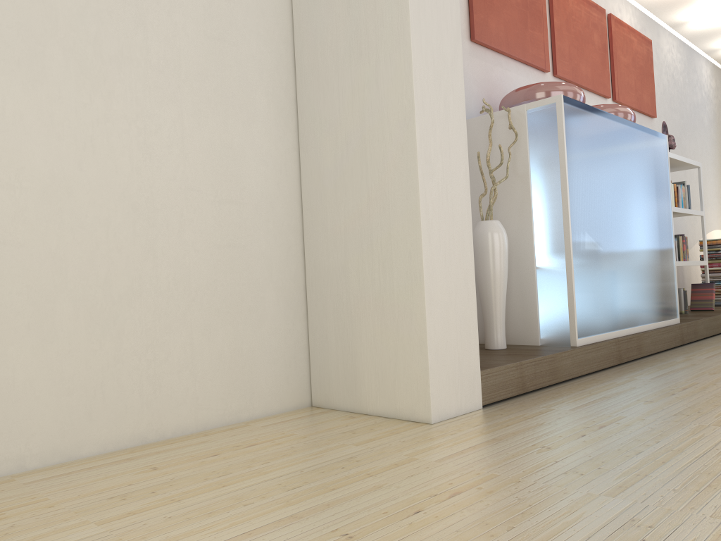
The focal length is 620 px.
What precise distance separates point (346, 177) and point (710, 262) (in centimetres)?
524

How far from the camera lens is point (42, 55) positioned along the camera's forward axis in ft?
7.15

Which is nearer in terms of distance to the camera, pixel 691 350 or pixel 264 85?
pixel 264 85

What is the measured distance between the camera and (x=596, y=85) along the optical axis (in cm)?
533

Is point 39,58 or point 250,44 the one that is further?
point 250,44

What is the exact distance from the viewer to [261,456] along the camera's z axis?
210cm

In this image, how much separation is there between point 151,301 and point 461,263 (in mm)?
1268

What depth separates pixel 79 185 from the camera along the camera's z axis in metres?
2.24

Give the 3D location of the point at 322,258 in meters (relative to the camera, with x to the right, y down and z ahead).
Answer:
(-0.17, -0.06, 2.88)

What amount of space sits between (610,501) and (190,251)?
1.78 metres

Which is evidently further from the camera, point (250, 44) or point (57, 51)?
point (250, 44)

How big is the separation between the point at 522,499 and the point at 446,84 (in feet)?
5.68

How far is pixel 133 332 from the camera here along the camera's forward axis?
2356 mm

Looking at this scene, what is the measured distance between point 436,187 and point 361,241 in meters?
0.40

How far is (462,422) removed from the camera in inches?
96.7

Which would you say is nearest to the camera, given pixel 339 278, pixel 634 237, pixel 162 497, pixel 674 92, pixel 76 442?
pixel 162 497

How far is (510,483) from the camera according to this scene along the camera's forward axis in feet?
5.54

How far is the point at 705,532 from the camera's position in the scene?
4.29 ft

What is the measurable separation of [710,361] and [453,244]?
215 centimetres

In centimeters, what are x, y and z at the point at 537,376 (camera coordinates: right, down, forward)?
(86, 52, 304)

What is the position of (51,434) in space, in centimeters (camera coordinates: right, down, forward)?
(-105, 56, 213)

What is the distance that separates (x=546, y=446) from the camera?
2.04 meters

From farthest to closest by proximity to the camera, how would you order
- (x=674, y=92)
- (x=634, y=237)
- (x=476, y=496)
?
(x=674, y=92), (x=634, y=237), (x=476, y=496)
